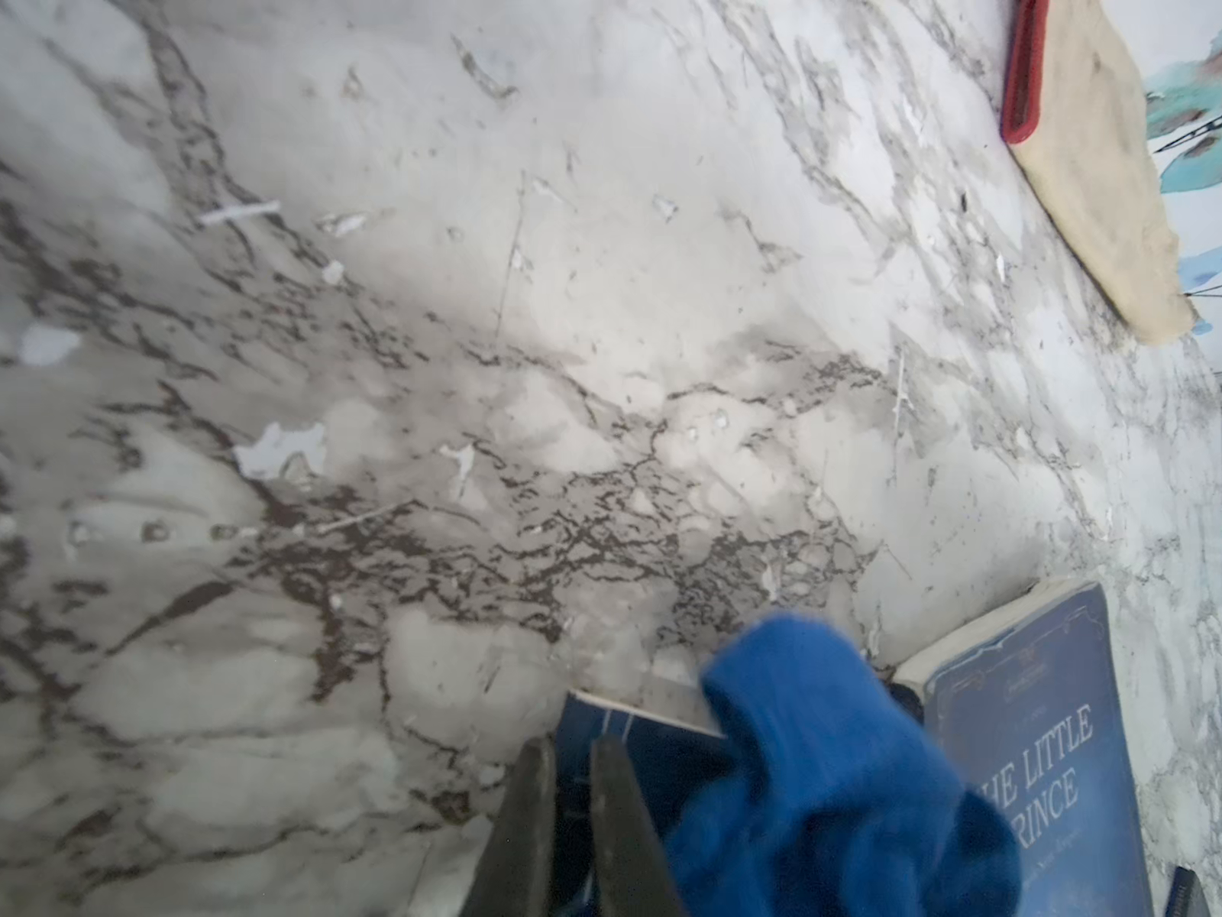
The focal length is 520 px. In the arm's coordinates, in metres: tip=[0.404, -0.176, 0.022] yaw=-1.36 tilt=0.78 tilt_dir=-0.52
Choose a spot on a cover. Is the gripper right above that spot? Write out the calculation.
Cover: at (646, 738)
Going straight down, the gripper lands at: (560, 758)
Error right in the picture ≈ 0.014 m
Error up in the picture ≈ 0.003 m
Picture right, in the arm's axes = (cos(yaw), sin(yaw)) = (cos(-1.36), sin(-1.36)) = (0.209, -0.978)
Picture up, in the arm's axes = (-sin(yaw), cos(yaw)) = (0.978, 0.209)
Move = error right × picture right + error up × picture up = 0.014 × (0.209, -0.978) + 0.003 × (0.978, 0.209) = (0.006, -0.013) m
New position = tip + move = (0.404, -0.176) + (0.006, -0.013) = (0.410, -0.189) m
Distance to move = √(0.006² + (-0.013)²) = 0.014 m
Lined up (within 0.02 m)? 0.014 < 0.02, so yes
